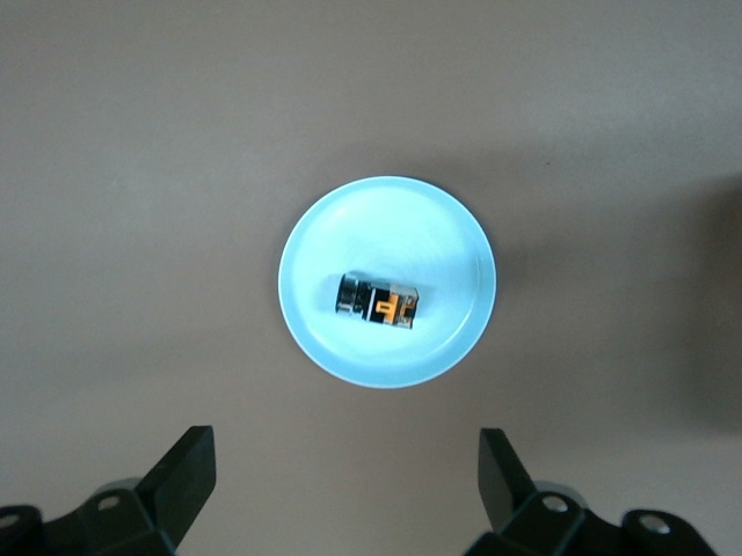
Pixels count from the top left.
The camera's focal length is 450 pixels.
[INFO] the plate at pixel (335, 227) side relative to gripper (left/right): left
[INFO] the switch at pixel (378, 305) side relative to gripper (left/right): right
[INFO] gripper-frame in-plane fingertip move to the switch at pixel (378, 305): 1.3 cm right, 2.6 cm up
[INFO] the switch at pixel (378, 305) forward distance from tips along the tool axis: 20.7 cm
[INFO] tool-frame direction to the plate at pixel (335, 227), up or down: up
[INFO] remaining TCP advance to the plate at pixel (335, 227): 22.8 cm
